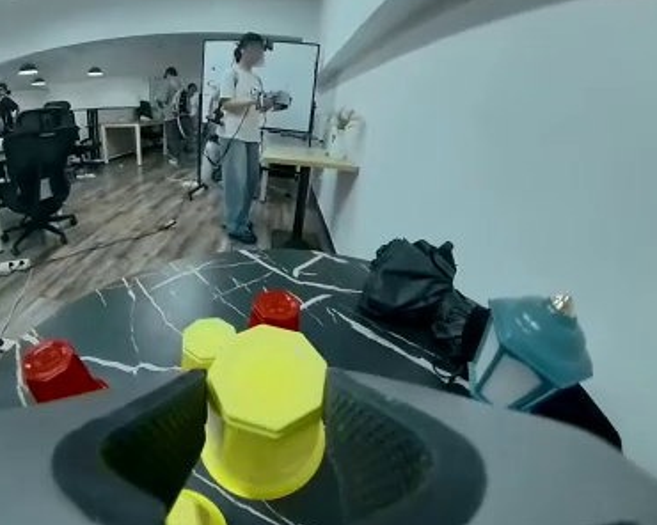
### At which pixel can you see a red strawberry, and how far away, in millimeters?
No red strawberry in view, so I can't say.

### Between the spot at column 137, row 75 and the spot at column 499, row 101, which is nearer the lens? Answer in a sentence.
It looks like the spot at column 499, row 101 is nearer.

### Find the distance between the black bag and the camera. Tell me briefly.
396 millimetres or so.

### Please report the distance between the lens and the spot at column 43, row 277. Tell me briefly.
About 1047 millimetres from the camera.

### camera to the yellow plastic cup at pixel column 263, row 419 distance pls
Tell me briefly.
About 88 millimetres.

